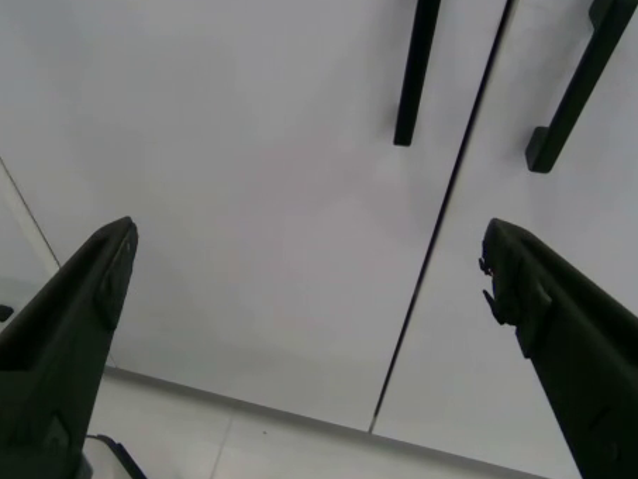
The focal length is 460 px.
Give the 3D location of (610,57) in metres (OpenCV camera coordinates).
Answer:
(0.134, -0.084, 0.224)

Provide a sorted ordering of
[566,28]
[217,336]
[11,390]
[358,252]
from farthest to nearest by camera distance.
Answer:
[217,336]
[358,252]
[566,28]
[11,390]

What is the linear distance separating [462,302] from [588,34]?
0.23m

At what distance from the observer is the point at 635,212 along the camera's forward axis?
0.31m

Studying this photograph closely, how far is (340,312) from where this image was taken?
0.46 m

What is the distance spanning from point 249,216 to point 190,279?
132 millimetres

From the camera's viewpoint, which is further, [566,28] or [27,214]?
[27,214]

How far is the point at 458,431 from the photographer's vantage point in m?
0.58

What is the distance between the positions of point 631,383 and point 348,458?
0.69m

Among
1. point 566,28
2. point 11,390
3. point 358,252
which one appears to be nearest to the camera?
point 11,390

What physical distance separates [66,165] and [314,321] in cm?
28.0

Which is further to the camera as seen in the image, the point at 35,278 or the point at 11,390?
the point at 35,278

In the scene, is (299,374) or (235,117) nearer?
(235,117)

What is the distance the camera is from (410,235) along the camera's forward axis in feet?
1.20

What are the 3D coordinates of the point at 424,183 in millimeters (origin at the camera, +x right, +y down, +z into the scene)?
(72, -39, 328)

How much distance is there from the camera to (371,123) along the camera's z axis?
0.30 metres

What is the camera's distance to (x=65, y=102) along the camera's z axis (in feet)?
1.12

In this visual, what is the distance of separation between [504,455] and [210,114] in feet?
1.81

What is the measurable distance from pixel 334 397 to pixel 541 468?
276 mm

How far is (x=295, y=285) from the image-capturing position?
44.4cm

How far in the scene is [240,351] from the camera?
56.7cm

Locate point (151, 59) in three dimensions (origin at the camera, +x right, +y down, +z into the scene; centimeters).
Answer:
(-11.2, -12.0, 30.0)

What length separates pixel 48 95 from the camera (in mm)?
340
